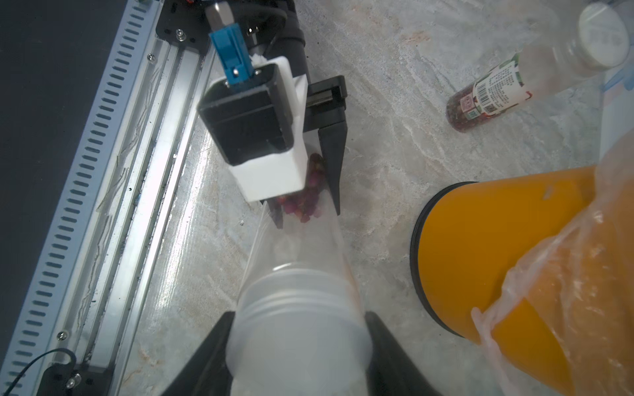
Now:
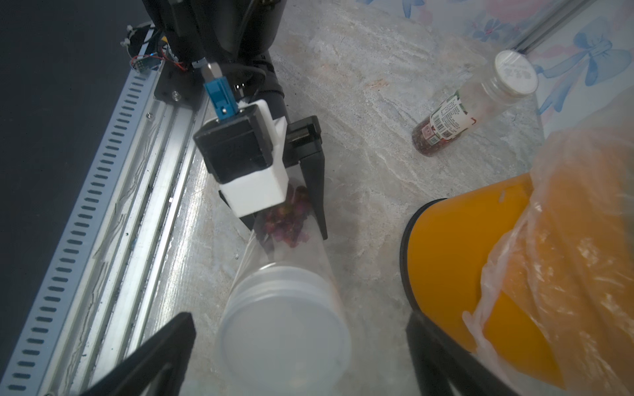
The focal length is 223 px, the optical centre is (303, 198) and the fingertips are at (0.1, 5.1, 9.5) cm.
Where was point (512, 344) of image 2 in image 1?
[522, 350]
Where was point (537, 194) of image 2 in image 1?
[600, 201]
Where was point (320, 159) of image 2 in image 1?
[343, 131]
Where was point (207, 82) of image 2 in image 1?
[215, 31]
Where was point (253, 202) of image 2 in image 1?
[267, 188]
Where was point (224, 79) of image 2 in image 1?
[235, 27]
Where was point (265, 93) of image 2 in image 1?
[283, 41]
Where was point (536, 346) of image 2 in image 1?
[550, 358]
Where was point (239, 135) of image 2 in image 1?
[255, 110]
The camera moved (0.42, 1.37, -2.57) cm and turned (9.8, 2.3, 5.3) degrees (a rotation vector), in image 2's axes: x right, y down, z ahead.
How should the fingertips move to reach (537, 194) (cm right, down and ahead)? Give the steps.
Same point in image 1: (600, 201)
Lens distortion: small
Without the rotation = (600, 201) rotated by (-9.8, -2.3, -5.3) degrees = (579, 212)
Shift in x = 579 - 537 = 42 px
Pixels from centre = 579 - 303 = 276 px
Depth = (focal length * move right - pixels from centre * move ahead) / shift = (223 * 0.42 - 276 * (-2.57)) / 42 = (93.66 - (-709.32)) / 42 = 802.98 / 42 = 19.1 cm
Right of the camera = (x - centre x) * depth / focal length = (537 - 303) * 19.1 / 223 = 20.0 cm
Down from the camera = (y - centre y) * depth / focal length = (194 - 198) * 19.1 / 223 = -0.3 cm
Offset = (right, down, depth) - fingertips = (20.0, -0.3, 19.1) - (0.1, 5.1, 9.5) = (19.9, -5.4, 9.6) cm
Would closing now pinch that exact spot? no
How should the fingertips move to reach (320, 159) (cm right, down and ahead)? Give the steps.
Same point in image 1: (343, 131)
Lens distortion: small, but non-square pixels can throw off triangulation
Depth: about 19.1 cm
Right of the camera: about 1.4 cm
Down from the camera: about -3.1 cm
Offset = (right, down, depth) - fingertips = (1.4, -3.1, 19.1) - (0.1, 5.1, 9.5) = (1.3, -8.2, 9.6) cm
Would closing now pinch that exact spot? no
